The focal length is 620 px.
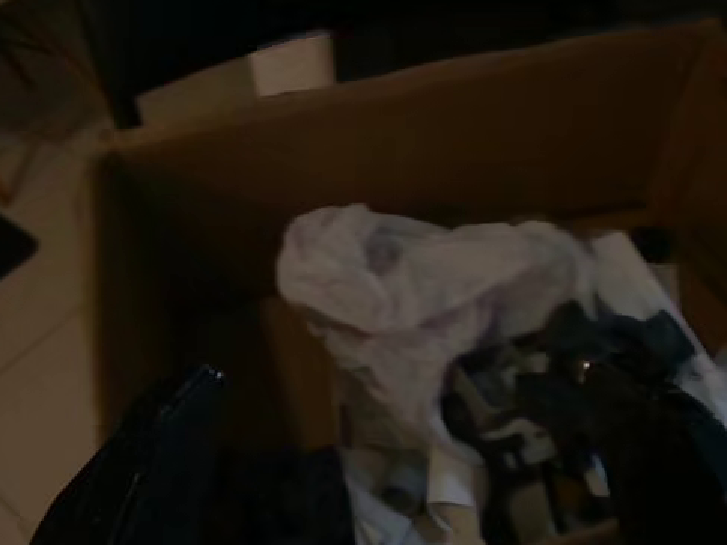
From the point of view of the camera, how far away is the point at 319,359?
19.33 inches

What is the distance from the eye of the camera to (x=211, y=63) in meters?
0.507

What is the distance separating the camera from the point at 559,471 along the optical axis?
1.256ft

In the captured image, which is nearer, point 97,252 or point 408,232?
point 97,252

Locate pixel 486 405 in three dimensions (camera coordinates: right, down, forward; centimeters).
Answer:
(7.8, 8.4, 38.8)

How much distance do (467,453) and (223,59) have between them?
1.186 ft

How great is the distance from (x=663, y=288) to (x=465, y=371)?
19.2 cm

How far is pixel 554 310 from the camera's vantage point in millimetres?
387

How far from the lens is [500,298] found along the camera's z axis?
402 millimetres

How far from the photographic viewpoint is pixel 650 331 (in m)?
0.377

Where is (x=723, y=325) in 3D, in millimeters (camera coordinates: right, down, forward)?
(301, 45, 516)

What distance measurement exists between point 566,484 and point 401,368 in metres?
0.125

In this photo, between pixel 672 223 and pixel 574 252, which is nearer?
pixel 574 252

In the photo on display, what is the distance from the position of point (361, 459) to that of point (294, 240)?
15.6 cm

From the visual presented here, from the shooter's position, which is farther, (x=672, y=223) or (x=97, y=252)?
(x=672, y=223)

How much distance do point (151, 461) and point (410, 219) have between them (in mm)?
413

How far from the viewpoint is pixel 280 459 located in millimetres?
397

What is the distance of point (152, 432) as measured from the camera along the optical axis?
0.080m

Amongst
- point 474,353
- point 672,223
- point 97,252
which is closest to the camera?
point 97,252

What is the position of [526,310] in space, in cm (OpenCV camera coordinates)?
(10.9, 2.6, 41.3)

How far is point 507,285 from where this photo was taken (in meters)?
0.393

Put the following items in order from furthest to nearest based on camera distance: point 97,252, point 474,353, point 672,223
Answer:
point 672,223 → point 474,353 → point 97,252
